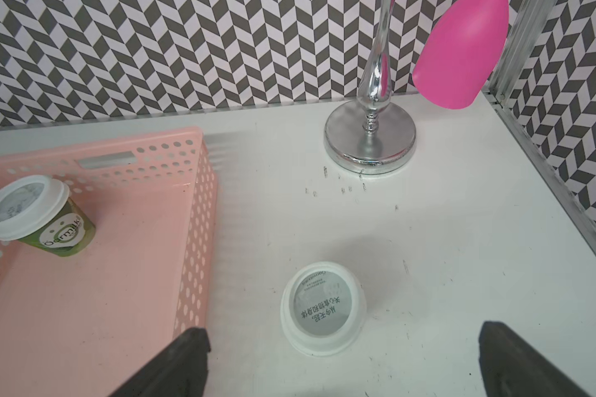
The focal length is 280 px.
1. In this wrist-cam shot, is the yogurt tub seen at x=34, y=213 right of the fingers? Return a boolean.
False
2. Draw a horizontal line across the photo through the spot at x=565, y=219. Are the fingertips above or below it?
In the photo, the fingertips are below the spot at x=565, y=219.
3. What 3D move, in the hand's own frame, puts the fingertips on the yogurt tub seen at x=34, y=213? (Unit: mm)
The fingertips will meet the yogurt tub seen at x=34, y=213 after a gripper-frame move of 305 millimetres left, 75 millimetres down and 176 millimetres forward.
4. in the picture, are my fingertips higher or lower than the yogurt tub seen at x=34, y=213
In the picture, the fingertips appear lower than the yogurt tub seen at x=34, y=213.
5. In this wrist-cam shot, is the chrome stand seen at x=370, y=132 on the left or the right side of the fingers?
Right, no doubt.
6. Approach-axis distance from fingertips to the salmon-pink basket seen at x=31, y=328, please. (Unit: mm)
129 millimetres from the fingertips.
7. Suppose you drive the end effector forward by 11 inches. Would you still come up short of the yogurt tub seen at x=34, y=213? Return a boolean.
False
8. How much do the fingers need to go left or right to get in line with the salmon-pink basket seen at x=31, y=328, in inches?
12.2 inches left to line up with the salmon-pink basket seen at x=31, y=328.
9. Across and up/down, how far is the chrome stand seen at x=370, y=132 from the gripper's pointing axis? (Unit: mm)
The sideways and vertical offset from the gripper's axis to the chrome stand seen at x=370, y=132 is 66 millimetres right and 52 millimetres down.
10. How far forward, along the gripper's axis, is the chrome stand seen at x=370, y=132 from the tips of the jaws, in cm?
It's 35.4 centimetres.
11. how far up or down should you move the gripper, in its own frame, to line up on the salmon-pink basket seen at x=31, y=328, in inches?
The gripper's vertical error to the salmon-pink basket seen at x=31, y=328, expressed in its own frame, is 6.9 inches down.
